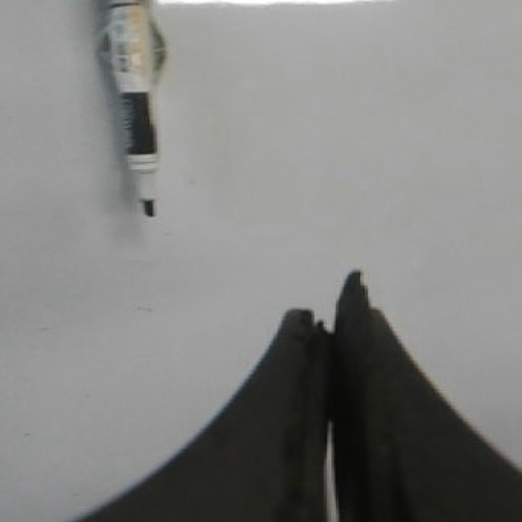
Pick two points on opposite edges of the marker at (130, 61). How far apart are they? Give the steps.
Real size ≈ 2.3 cm
Edge pixels: (111, 64), (162, 57)
Size in the image = √((162 − 111)² + (64 − 57)²) = 51 px
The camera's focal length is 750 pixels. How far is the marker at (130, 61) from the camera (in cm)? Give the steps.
Distance from the camera = focal length × real size ÷ size in the image = 750 × 2.3 ÷ 51 = 33.8 cm
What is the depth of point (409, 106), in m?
0.39
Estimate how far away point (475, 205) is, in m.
0.41
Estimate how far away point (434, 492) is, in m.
0.07
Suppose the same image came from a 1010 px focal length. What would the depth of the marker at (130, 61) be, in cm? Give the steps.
Distance from the camera = focal length × real size ÷ size in the image = 1010 × 2.3 ÷ 51 = 45.5 cm
